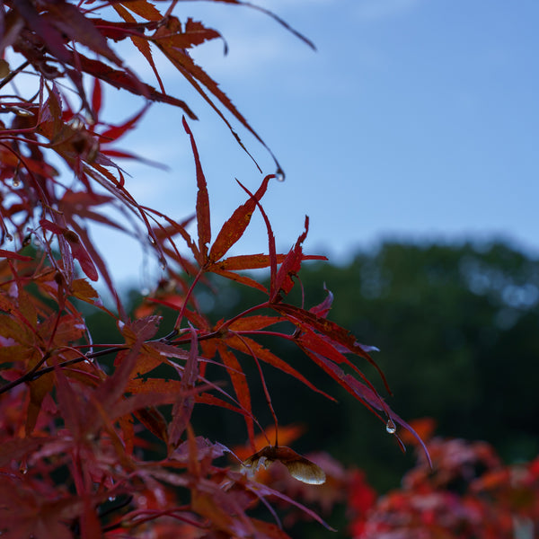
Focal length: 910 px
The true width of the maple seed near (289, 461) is 1.0cm.
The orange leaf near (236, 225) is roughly 0.8cm across.
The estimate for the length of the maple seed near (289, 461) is 3.0cm.
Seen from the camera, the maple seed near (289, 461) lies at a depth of 35.9cm.
